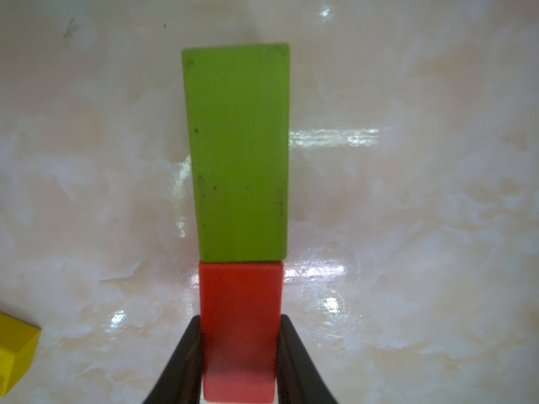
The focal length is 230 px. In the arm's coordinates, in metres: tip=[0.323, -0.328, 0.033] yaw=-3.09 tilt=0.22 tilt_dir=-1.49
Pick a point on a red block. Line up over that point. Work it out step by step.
Red block: at (240, 288)
Going straight down, the gripper lands at: (239, 325)
Gap right in the picture ≈ 0.000 m
Gap up in the picture ≈ 0.025 m
Picture right, in the arm's axes = (cos(yaw), sin(yaw)) = (cos(-3.09), sin(-3.09)) = (-0.999, -0.052)
Picture up, in the arm's axes = (-sin(yaw), cos(yaw)) = (0.052, -0.999)
Move = gap right · picture right + gap up · picture up = 0.000 · (-0.999, -0.052) + 0.025 · (0.052, -0.999) = (0.001, -0.025) m
Goal = tip + move = (0.323, -0.328) + (0.001, -0.025) = (0.324, -0.353) m
Distance to move = √(0.001² + (-0.025)²) = 0.025 m
Already lined up (within 0.02 m)? 0.025 ≥ 0.02, so no
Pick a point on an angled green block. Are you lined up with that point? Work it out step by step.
Angled green block: at (235, 77)
Going straight down, the gripper lands at: (239, 325)
Gap right in the picture ≈ -0.002 m
Gap up in the picture ≈ 0.087 m
Picture right, in the arm's axes = (cos(yaw), sin(yaw)) = (cos(-3.09), sin(-3.09)) = (-0.999, -0.052)
Picture up, in the arm's axes = (-sin(yaw), cos(yaw)) = (0.052, -0.999)
Move = gap right · picture right + gap up · picture up = -0.002 · (-0.999, -0.052) + 0.087 · (0.052, -0.999) = (0.007, -0.087) m
Goal = tip + move = (0.323, -0.328) + (0.007, -0.087) = (0.330, -0.415) m
Distance to move = √(0.007² + (-0.087)²) = 0.087 m
Lined up (within 0.02 m)? 0.087 ≥ 0.02, so no
